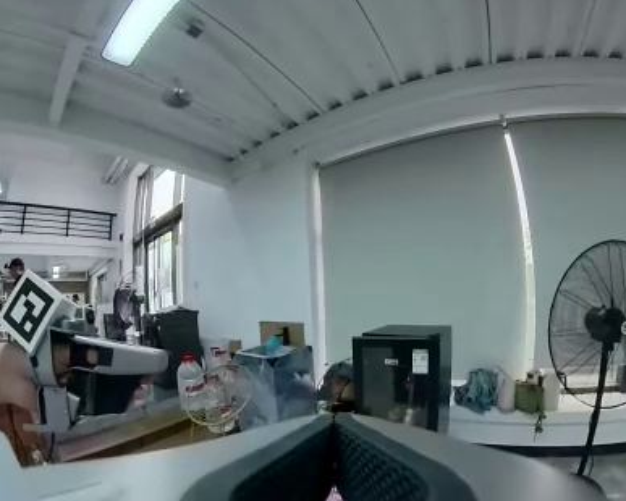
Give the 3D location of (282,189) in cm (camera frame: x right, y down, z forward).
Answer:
(-31.1, -61.5, 249.4)

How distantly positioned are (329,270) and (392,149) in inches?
48.45

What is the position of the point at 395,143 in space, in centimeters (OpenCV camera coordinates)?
(69.9, -96.1, 204.2)

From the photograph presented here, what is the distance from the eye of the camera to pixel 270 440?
0.071 meters

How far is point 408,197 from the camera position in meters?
1.940

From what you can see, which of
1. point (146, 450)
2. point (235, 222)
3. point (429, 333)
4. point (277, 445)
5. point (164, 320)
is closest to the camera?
point (277, 445)

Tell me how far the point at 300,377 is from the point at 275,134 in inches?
93.12

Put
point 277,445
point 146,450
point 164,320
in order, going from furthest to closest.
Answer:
point 164,320, point 146,450, point 277,445

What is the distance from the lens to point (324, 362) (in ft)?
6.914

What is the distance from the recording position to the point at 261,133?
8.064ft

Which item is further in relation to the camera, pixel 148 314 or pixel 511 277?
pixel 148 314

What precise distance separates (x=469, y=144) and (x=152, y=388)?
387.9 centimetres

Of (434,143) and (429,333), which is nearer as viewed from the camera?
(429,333)

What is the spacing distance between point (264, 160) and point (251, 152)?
24.0cm

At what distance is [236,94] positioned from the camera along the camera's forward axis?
188.6 centimetres

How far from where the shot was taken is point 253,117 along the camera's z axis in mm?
2201

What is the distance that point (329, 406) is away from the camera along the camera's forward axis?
4.705 feet

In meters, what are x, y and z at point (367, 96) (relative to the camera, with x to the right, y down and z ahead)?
(0.439, -1.333, 1.949)

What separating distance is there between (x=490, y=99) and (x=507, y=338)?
5.933 ft

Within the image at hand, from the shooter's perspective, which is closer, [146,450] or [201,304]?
[146,450]

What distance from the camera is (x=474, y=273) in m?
1.584

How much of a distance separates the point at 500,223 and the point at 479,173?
0.424 meters

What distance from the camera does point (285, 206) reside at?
2.441 m
